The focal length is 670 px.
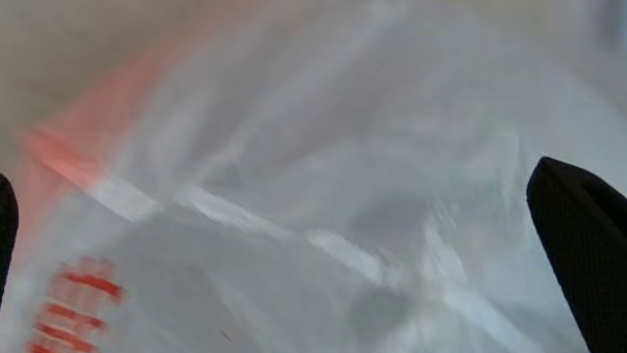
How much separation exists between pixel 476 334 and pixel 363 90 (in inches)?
4.55

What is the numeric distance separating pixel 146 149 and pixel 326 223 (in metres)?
0.079

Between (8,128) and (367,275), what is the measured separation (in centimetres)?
32.4

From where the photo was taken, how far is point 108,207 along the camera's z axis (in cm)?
26.1

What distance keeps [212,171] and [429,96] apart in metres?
0.091

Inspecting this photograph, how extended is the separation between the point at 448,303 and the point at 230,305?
9.2cm

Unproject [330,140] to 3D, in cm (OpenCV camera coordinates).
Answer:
(0.5, -1.4, 27.6)

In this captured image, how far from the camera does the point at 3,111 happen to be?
0.478m

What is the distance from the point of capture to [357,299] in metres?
0.291

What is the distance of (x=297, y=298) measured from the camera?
287 mm

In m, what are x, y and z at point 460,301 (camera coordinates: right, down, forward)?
(0.060, 0.053, 0.294)

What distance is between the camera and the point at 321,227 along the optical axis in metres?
0.282

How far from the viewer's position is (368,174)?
0.915ft

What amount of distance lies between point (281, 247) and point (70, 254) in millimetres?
88

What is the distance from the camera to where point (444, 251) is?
0.948 feet

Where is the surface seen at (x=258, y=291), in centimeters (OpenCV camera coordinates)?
(-2.4, 4.9, 28.4)

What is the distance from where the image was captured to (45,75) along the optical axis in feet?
1.588

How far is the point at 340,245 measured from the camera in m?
0.285
